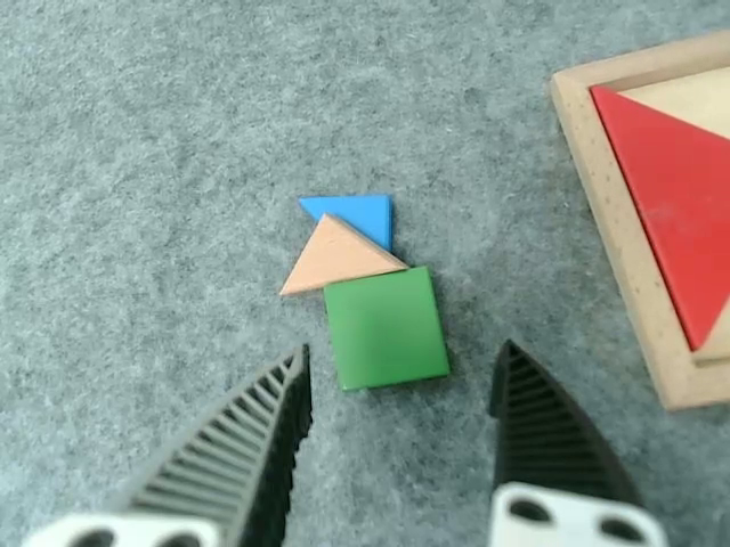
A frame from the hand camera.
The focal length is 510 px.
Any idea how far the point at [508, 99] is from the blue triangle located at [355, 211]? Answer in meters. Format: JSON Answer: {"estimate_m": 0.065}
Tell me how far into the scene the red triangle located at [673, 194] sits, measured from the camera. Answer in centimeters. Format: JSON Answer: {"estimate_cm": 15.2}
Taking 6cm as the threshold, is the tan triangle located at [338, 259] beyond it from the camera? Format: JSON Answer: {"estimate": true}
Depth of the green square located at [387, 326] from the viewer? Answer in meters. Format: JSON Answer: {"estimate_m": 0.149}
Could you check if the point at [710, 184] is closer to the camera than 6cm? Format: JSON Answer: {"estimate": false}
